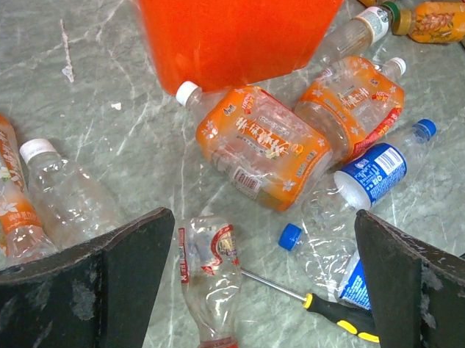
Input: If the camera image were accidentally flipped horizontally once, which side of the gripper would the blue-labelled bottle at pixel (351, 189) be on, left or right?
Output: left
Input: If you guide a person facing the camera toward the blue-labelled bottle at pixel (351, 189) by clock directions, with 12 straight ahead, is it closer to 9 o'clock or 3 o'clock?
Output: 9 o'clock
